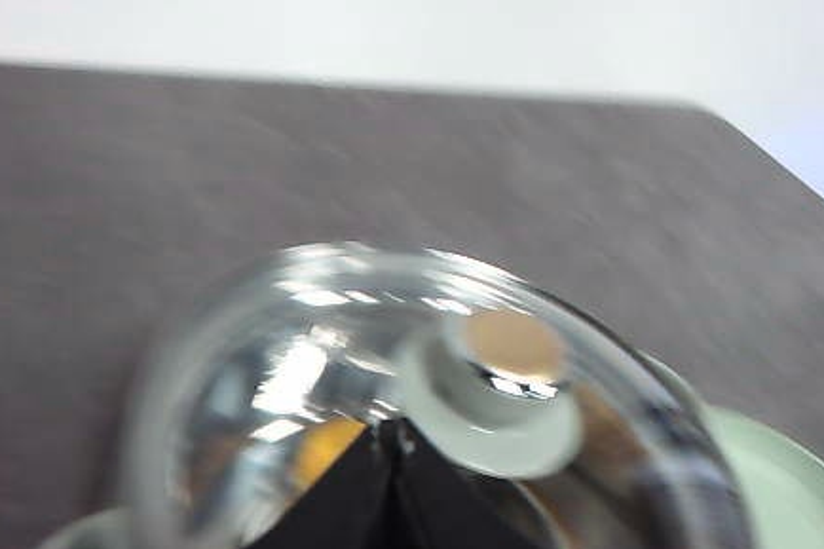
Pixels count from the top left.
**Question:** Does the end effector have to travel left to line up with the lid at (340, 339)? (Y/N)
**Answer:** Y.

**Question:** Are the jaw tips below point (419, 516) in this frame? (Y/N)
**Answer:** N.

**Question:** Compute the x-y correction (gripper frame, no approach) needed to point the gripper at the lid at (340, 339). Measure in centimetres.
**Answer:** 2.3 centimetres left / 10.1 centimetres down.

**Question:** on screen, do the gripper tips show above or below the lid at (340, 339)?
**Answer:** Below.

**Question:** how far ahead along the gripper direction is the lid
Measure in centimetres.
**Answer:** Roughly 25.7 centimetres.

